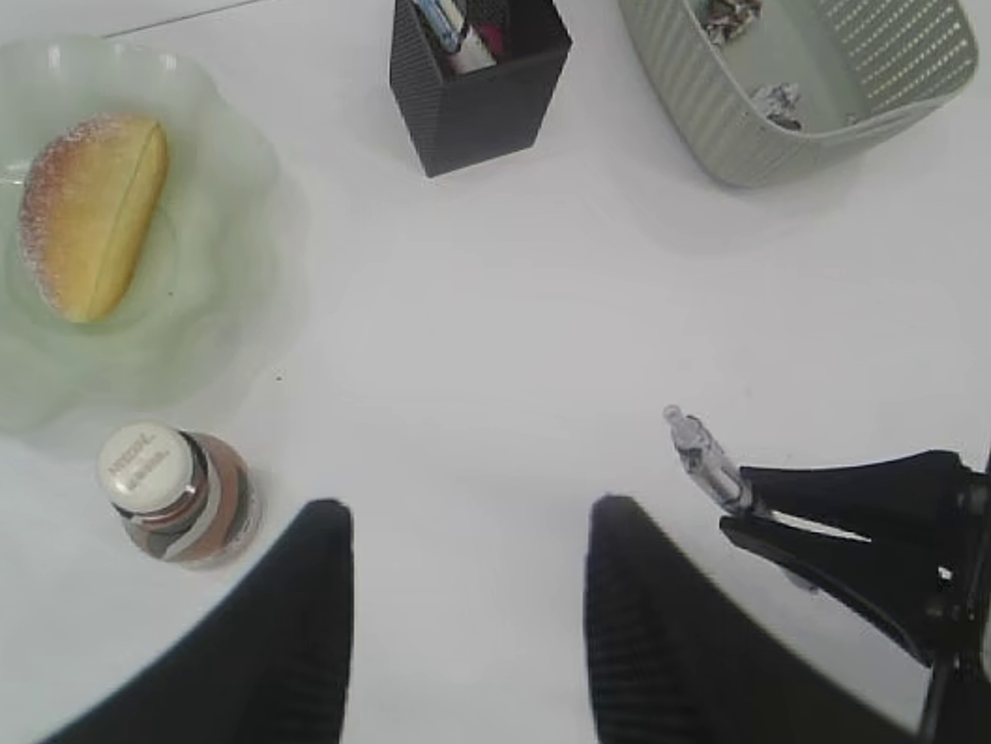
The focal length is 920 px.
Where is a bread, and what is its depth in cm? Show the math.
Location: (96, 182)
Edges: (53, 307), (117, 115)
Apparent span = sqrt((117 - 53)^2 + (307 - 115)^2) = 202 px
Physical span ≈ 10.7 cm
Depth = focal length * physical span / apparent span = 920 * 10.7 / 202 = 48.7 cm
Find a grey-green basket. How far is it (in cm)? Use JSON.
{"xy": [860, 25], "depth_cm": 59.3}
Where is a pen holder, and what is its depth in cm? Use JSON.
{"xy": [465, 119], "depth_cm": 50.3}
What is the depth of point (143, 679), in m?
0.078
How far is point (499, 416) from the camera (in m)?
0.519
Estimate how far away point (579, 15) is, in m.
0.610
